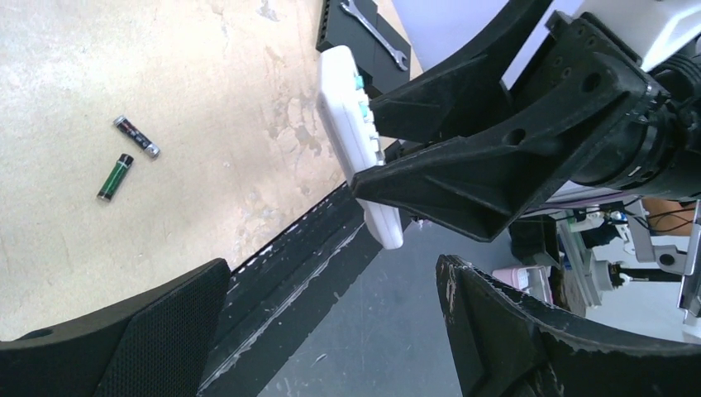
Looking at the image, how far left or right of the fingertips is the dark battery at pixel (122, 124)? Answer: left by 19.6 cm
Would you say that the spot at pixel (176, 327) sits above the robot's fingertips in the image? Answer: nope
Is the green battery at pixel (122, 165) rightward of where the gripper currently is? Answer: nope
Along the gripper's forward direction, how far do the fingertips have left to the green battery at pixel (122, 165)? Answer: 14.3 cm
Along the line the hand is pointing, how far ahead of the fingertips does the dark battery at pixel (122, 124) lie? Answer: 17.6 cm
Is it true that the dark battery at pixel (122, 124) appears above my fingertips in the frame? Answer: yep
